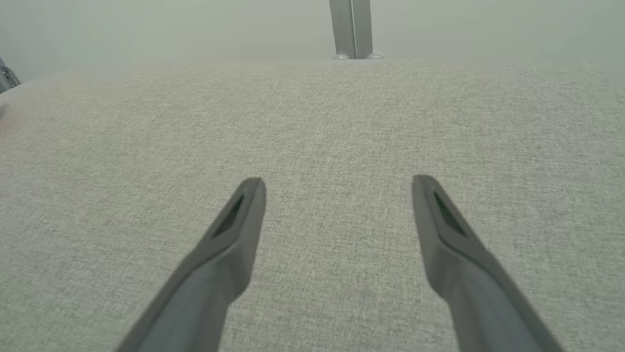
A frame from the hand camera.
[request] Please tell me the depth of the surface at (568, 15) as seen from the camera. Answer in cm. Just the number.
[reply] 54.1
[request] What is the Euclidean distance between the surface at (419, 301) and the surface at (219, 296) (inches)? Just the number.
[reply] 4.5
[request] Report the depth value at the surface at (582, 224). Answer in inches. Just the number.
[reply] 7.1
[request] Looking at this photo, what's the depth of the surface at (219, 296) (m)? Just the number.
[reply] 0.080
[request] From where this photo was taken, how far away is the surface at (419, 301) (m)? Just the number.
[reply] 0.167
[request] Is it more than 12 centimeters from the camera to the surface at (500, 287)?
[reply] No
